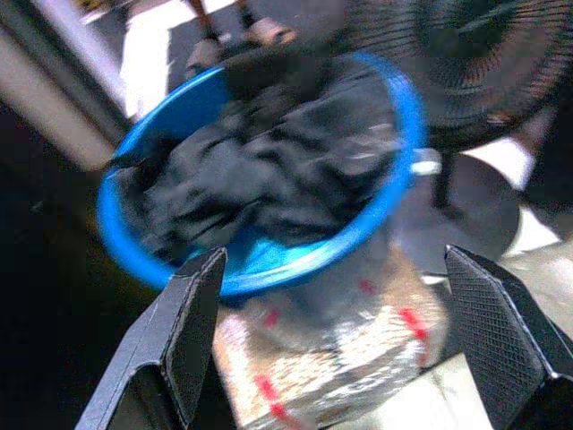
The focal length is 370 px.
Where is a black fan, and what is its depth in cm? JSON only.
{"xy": [486, 62], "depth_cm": 46.3}
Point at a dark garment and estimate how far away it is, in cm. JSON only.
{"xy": [295, 179], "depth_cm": 35.2}
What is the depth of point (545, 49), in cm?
46.2
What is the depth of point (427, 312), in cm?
51.1
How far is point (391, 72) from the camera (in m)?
0.32
